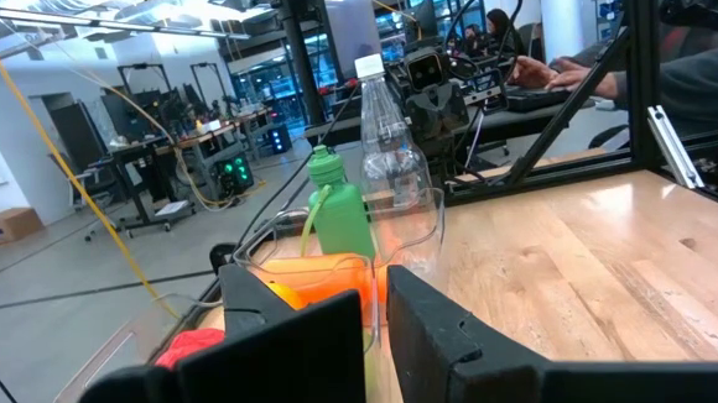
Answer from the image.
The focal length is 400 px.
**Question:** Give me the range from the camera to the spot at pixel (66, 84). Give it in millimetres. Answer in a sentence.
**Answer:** Along the camera's viewing axis, the spot at pixel (66, 84) is 4812 mm out.

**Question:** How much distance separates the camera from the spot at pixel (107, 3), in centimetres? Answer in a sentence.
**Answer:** The depth of the spot at pixel (107, 3) is 422.4 cm.

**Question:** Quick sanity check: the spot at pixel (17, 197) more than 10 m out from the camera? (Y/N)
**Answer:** N

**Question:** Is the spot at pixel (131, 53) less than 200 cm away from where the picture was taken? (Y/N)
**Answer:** N

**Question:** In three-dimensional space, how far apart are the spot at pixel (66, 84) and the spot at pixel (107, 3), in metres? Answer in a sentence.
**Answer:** As the crow flies, the spot at pixel (66, 84) to the spot at pixel (107, 3) is 1.272 m.

